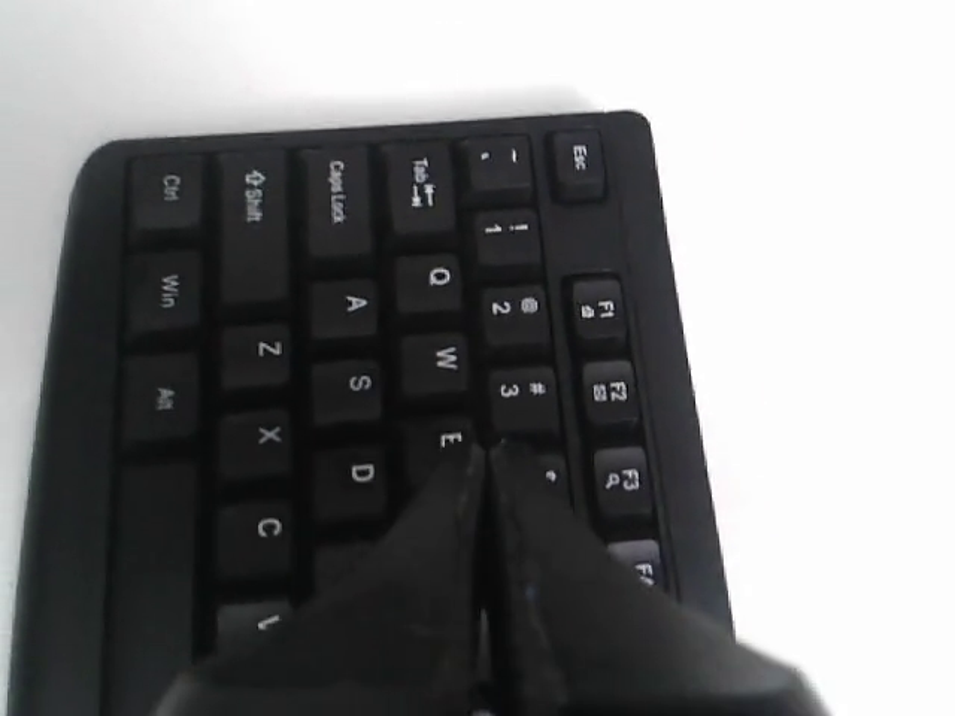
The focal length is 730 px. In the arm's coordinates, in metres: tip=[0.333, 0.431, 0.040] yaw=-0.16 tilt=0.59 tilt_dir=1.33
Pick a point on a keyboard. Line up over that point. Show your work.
Keyboard: pixel (360, 299)
Spot straight below the gripper: (467, 525)
Gap right in the image ≈ -0.025 m
Gap up in the image ≈ 0.049 m
Image right, in the arm's axes = (cos(yaw), sin(yaw)) = (cos(-0.16), sin(-0.16)) = (0.987, -0.159)
Image up, in the arm's axes = (-sin(yaw), cos(yaw)) = (0.159, 0.987)
Move = gap right × image right + gap up × image up = -0.025 × (0.987, -0.159) + 0.049 × (0.159, 0.987) = (-0.017, 0.052) m
New position = tip + move = (0.333, 0.431) + (-0.017, 0.052) = (0.316, 0.483) m
Distance to move = √((-0.017)² + 0.052²) = 0.055 m
Lined up to begin with (within 0.02 m)? 0.055 ≥ 0.02, so no
